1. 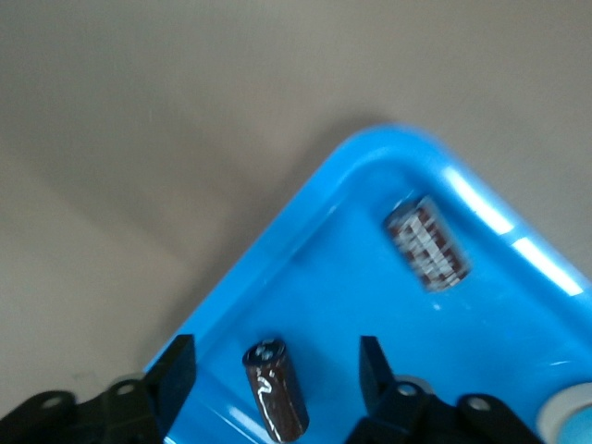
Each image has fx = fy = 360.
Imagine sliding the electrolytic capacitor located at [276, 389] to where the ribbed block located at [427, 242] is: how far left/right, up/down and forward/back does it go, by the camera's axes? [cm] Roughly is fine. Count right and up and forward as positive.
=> [+8, +10, -4]
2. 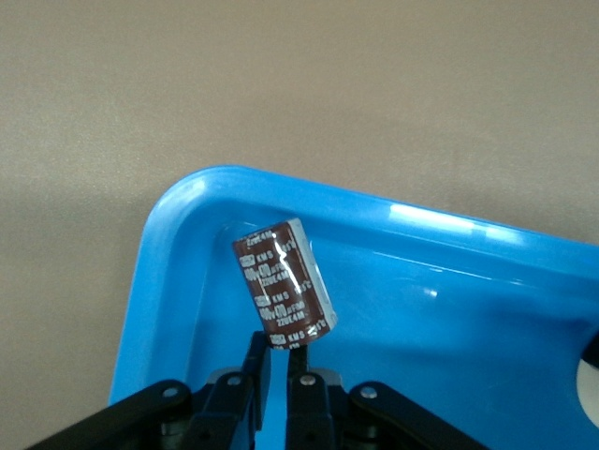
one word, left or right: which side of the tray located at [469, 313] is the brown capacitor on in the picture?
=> left
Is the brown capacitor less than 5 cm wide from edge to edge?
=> Yes
